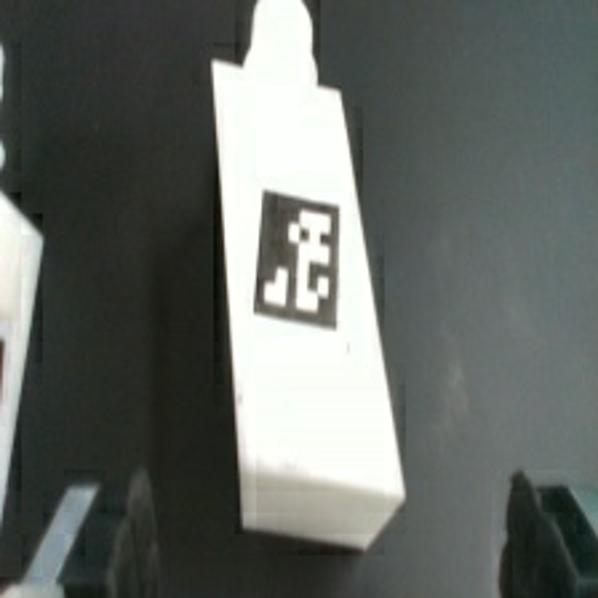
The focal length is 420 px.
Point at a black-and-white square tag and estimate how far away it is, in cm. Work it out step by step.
Pixel: (297, 262)
Edge pixels: (260, 257), (338, 262)
Size in pixels = sqrt((338 - 260)**2 + (262 - 257)**2) = 78 px
Actual size ~ 1.9 cm
Distance = focal length * actual size / size in pixels = 420 * 1.9 / 78 = 10.2 cm
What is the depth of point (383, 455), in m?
0.09
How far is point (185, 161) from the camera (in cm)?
14.5
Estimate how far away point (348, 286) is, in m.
0.10
